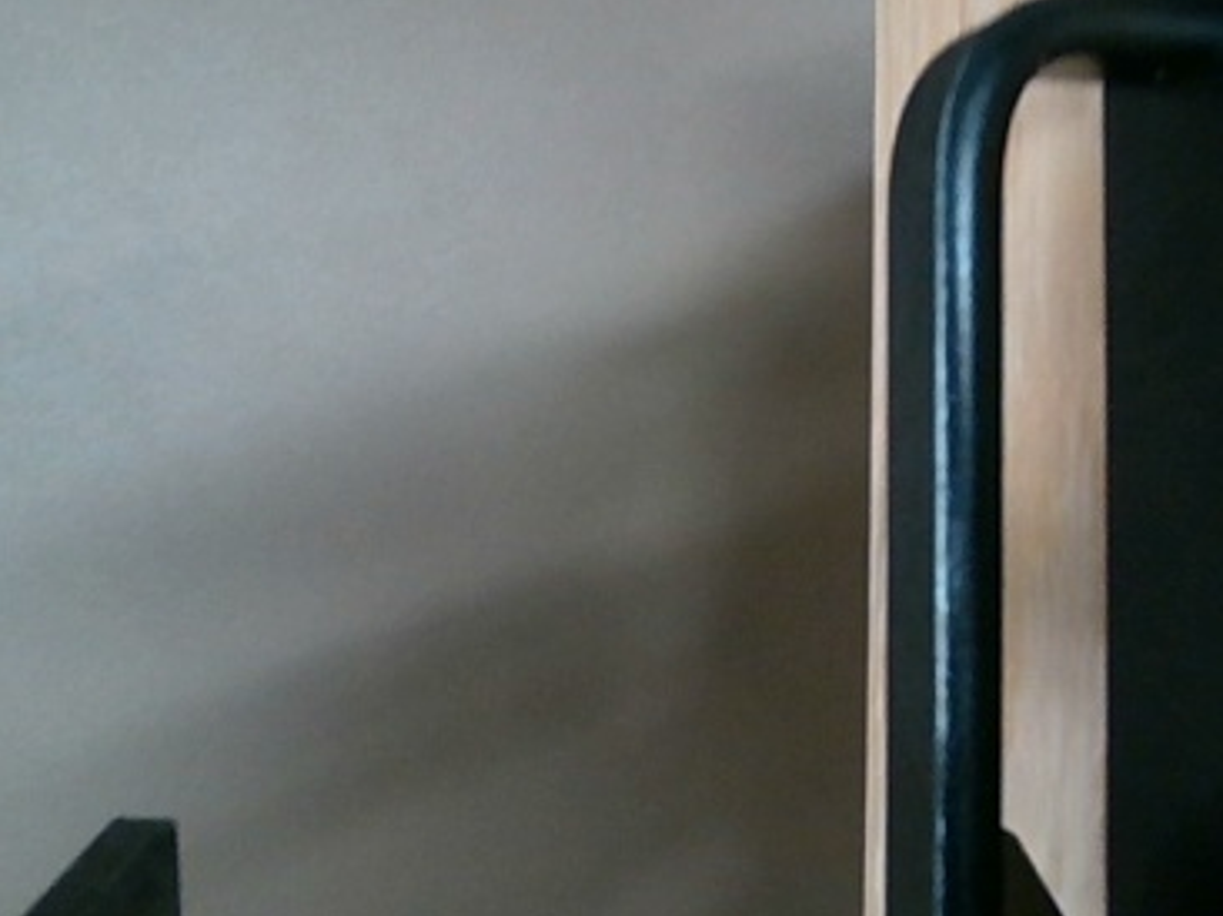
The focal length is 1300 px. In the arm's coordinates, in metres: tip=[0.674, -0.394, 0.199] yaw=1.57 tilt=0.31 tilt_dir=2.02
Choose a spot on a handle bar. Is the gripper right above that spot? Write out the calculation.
Handle bar: at (937, 549)
Where the gripper would land: (392, 528)
Offset right in the image ≈ 0.030 m
Offset up in the image ≈ 0.035 m
Image right, in the arm's axes = (cos(yaw), sin(yaw)) = (cos(1.57), sin(1.57)) = (0.001, 1.000)
Image up, in the arm's axes = (-sin(yaw), cos(yaw)) = (-1.000, 0.001)
Move = offset right × image right + offset up × image up = 0.030 × (0.001, 1.000) + 0.035 × (-1.000, 0.001) = (-0.035, 0.030) m
New position = tip + move = (0.674, -0.394) + (-0.035, 0.030) = (0.639, -0.364) m
Distance to move = √((-0.035)² + 0.030²) = 0.046 m
Lined up (within 0.02 m)? 0.046 ≥ 0.02, so no
